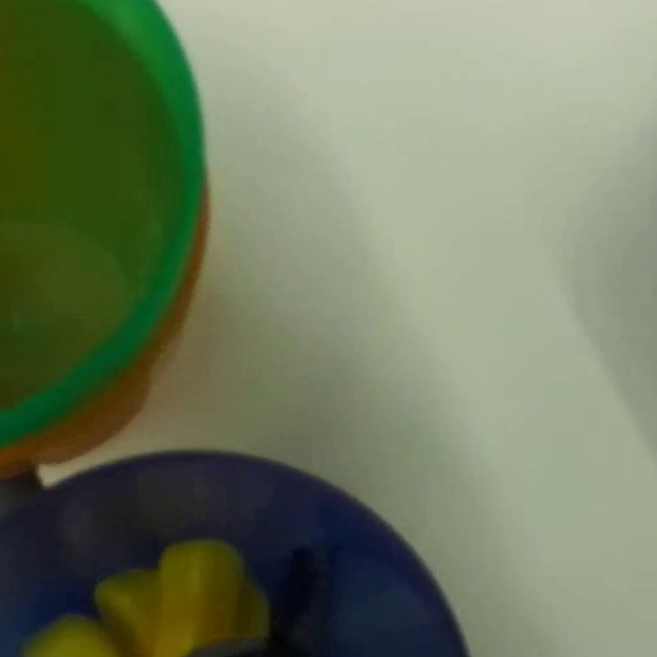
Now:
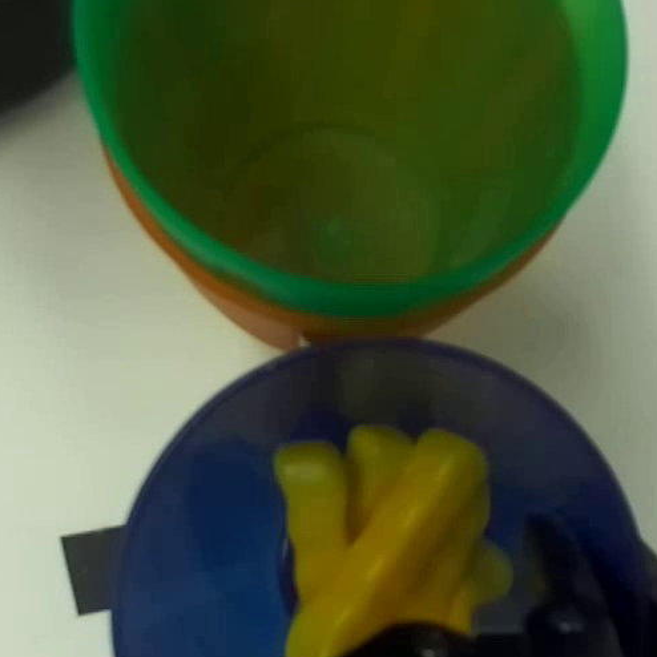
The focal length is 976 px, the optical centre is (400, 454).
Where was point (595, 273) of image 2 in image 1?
[270, 257]
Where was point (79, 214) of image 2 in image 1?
out of view
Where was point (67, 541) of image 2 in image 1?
out of view
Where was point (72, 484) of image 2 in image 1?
out of view
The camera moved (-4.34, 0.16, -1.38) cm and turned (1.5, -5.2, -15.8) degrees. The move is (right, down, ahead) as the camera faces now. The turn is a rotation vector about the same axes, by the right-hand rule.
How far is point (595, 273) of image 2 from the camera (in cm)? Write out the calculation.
Same point in image 1: (270, 257)
Lens distortion: small
Corrected for the turn = (270, 257) rotated by (-1.5, 5.2, 15.8) degrees = (413, 269)
Disparity in x = 413 - 595 = -182 px
Pixels from centre = 413 - 400 = 13 px
Depth = (focal length * move right - pixels from centre * move ahead) / disparity = (976 * (-4.34) - 13 * (-1.38)) / (-182) = (-4235.84 - (-17.94)) / (-182) = -4217.9 / (-182) = 23.2 cm
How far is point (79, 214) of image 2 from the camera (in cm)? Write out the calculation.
Same point in image 1: out of view, so can't triangulate
Depth: about 22.3 cm
